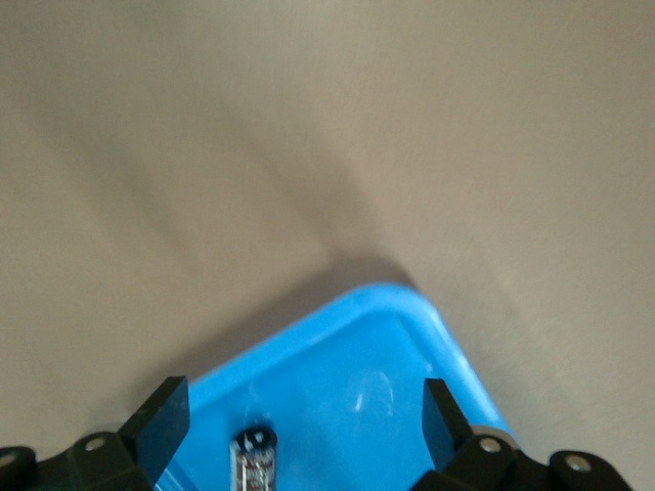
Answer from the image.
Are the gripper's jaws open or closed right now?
They're open.
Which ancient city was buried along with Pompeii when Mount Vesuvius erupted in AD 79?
Herculaneum was also buried in that eruption.
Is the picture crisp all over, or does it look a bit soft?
It looks a bit soft and grainy, especially across the plain background.
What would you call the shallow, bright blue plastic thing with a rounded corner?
Tray
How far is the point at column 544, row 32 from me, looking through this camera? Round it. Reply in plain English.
The point at column 544, row 32 appears at a camera distance of 21 cm.
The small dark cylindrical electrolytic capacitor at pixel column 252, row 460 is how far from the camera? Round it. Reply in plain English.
In this image, the depth of the small dark cylindrical electrolytic capacitor at pixel column 252, row 460 is roughly 25 cm.
